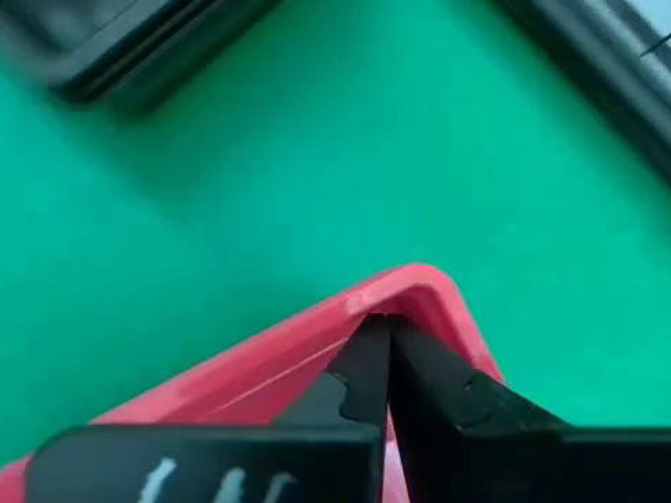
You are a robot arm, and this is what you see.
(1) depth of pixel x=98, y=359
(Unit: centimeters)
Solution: 14.1 centimetres
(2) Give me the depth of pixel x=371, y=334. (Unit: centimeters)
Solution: 9.0 centimetres
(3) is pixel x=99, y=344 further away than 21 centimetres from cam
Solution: no
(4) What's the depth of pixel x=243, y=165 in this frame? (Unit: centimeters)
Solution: 15.8 centimetres
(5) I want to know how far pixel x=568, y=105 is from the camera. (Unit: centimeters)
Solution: 18.6 centimetres
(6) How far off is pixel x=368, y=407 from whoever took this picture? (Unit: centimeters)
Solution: 6.2 centimetres
